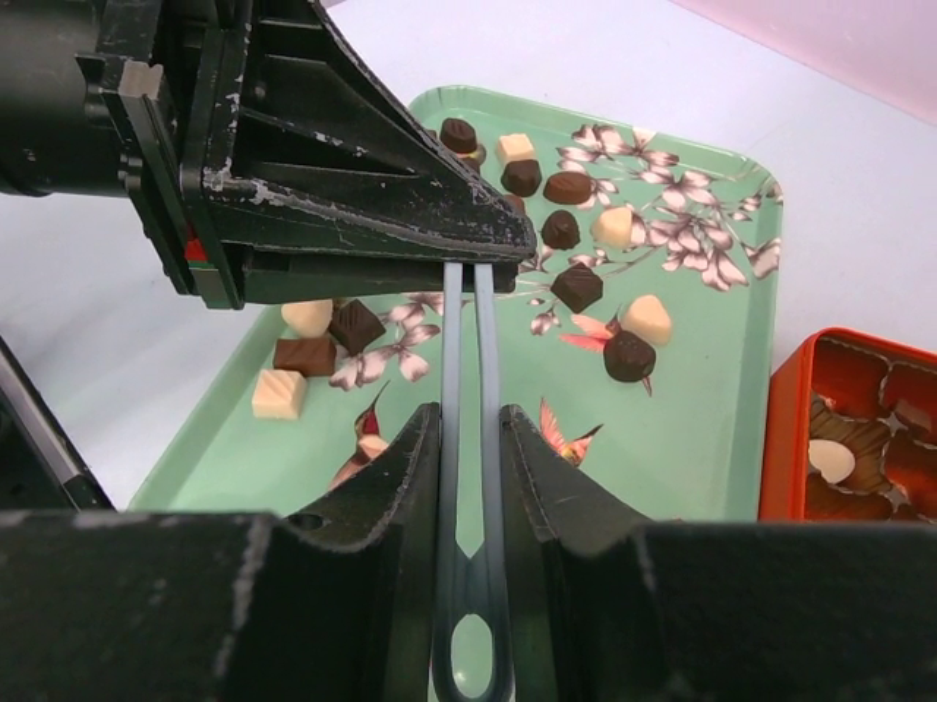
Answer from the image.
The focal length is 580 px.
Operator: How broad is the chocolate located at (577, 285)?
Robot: 2.8 centimetres
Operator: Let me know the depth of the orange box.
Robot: 33.3 centimetres
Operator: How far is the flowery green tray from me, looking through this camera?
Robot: 33.3 centimetres
